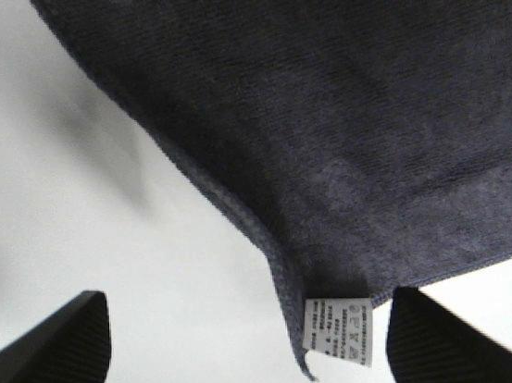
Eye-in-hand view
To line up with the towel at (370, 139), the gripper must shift right.
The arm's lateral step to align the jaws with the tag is 0.035 m right.
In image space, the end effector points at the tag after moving down.
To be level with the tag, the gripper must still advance 0.043 m.
